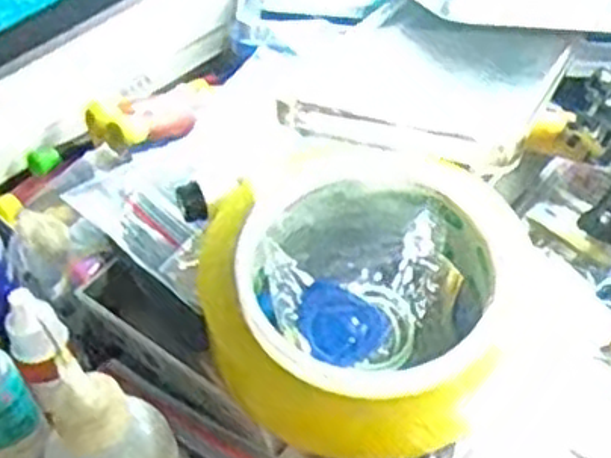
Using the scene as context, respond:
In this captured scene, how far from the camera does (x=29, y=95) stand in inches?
18.51

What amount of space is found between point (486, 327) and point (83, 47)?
0.282 metres

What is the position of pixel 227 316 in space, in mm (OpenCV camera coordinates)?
(-24, 27, 297)

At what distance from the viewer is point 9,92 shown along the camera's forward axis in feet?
1.494

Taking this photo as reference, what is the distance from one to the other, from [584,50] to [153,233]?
0.193 meters

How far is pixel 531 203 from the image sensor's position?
381 millimetres

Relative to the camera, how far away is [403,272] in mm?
312

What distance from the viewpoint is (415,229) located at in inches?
12.34

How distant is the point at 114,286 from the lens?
363 mm

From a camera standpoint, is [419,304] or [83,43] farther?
[83,43]

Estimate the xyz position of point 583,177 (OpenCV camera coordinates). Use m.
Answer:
(0.118, -0.022, 0.396)

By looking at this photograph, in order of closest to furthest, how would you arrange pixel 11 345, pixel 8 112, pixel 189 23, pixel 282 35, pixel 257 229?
pixel 257 229, pixel 11 345, pixel 282 35, pixel 8 112, pixel 189 23

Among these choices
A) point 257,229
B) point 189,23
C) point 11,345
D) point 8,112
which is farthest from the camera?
point 189,23

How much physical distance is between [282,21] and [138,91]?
0.311 feet

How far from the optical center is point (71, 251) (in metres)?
0.381

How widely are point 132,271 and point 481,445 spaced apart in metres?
0.143

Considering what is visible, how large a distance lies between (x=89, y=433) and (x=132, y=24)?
283mm

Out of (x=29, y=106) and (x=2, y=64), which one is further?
(x=29, y=106)

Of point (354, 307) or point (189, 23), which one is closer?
point (354, 307)

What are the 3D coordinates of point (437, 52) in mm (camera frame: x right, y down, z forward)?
(55, -73, 392)

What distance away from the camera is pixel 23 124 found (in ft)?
1.583

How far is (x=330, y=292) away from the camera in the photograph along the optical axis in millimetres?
308
